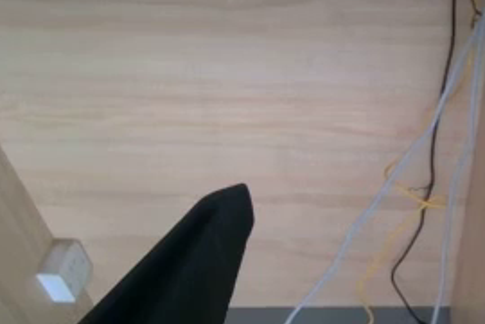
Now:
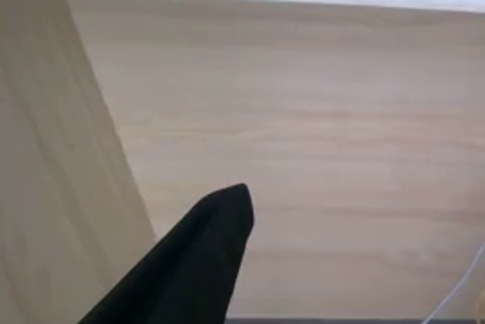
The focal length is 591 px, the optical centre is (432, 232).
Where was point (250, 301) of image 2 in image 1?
hidden
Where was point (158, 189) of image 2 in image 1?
[38, 176]
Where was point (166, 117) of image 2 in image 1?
[30, 102]
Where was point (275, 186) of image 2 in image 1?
[157, 172]
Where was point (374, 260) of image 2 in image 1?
[269, 245]
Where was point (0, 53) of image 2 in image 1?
out of view
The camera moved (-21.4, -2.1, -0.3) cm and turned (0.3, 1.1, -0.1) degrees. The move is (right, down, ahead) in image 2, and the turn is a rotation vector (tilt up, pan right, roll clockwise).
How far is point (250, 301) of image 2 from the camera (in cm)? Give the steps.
In image 1: hidden, so can't triangulate
Estimated depth ~ 115.0 cm
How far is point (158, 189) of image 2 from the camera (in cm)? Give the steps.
In image 1: (38, 176)
Lens distortion: small
Corrected for the turn = (38, 176) rotated by (-0.3, -1.1, 0.1) degrees = (22, 178)
Disparity in x = 22 - 158 = -136 px
Pixels from centre = 22 - 432 = -410 px
Depth = (focal length * move right - pixels from centre * move ahead) / disparity = (591 * (-21.4) - (-410) * (-0.3)) / (-136) = (-12647.4 - 123) / (-136) = -12770.4 / (-136) = 93.9 cm
